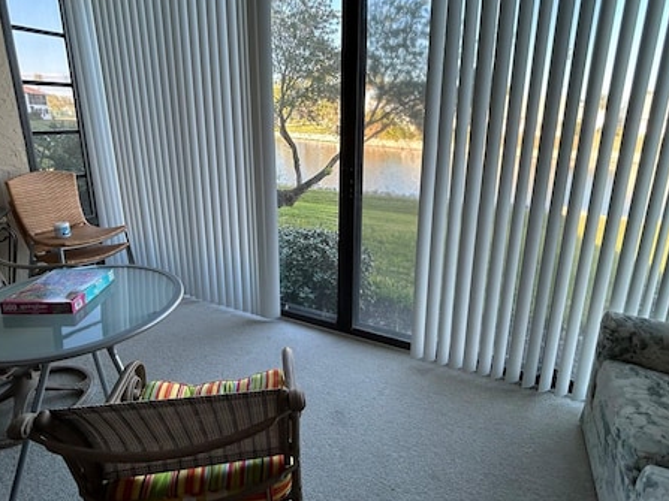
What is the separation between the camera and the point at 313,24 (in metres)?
2.30

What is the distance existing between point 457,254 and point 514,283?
0.32 m

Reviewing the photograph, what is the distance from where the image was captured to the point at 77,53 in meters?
3.04

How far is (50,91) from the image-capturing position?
123 inches

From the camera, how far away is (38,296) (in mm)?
1683

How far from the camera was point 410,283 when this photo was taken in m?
2.51

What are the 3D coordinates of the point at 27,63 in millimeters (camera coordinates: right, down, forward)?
(-2335, -1435, 2989)

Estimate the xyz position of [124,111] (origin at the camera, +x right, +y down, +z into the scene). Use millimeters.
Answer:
(-1584, -1064, 2996)

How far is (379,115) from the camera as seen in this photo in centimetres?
226

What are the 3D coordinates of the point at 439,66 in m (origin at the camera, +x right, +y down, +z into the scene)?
(0.53, -0.93, 1.95)

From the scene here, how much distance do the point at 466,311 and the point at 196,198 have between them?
1987 millimetres

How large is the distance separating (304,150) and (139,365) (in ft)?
5.21

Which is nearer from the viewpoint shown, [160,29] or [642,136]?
[642,136]

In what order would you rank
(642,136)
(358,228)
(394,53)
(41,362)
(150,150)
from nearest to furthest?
1. (41,362)
2. (642,136)
3. (394,53)
4. (358,228)
5. (150,150)

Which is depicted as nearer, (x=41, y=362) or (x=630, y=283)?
(x=41, y=362)

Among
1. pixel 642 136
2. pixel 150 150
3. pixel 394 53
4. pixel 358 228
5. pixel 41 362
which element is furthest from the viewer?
pixel 150 150

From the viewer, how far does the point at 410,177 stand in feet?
7.45

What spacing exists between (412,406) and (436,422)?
15 centimetres

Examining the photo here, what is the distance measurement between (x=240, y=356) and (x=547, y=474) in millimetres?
1668

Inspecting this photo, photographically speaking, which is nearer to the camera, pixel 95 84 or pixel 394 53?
pixel 394 53

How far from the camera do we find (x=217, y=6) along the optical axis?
2.38 meters

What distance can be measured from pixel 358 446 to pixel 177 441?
1090mm

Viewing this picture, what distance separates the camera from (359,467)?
181 cm
